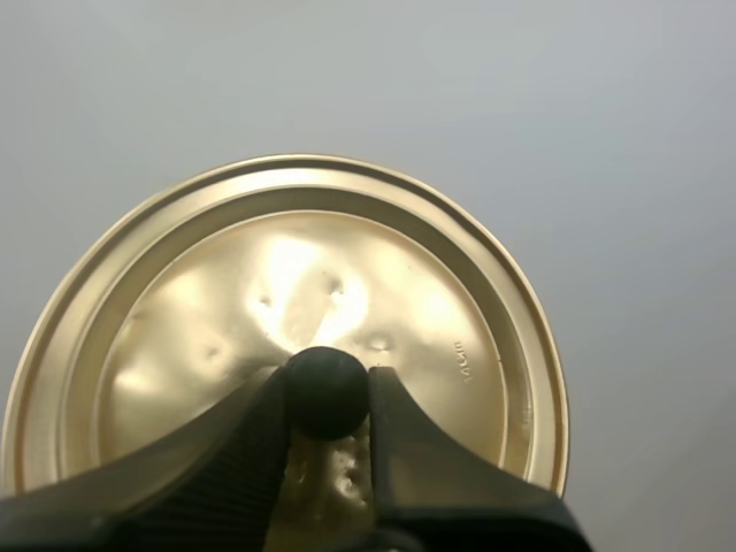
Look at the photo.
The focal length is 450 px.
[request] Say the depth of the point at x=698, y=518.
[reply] I'd estimate 418 mm.
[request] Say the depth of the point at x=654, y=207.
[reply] I'd estimate 381 mm.
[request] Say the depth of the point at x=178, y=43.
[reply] I'd estimate 349 mm.
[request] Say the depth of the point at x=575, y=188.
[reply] I'd estimate 377 mm.
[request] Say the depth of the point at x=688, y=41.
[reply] I'd estimate 382 mm.
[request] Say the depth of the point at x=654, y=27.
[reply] I'd estimate 380 mm.
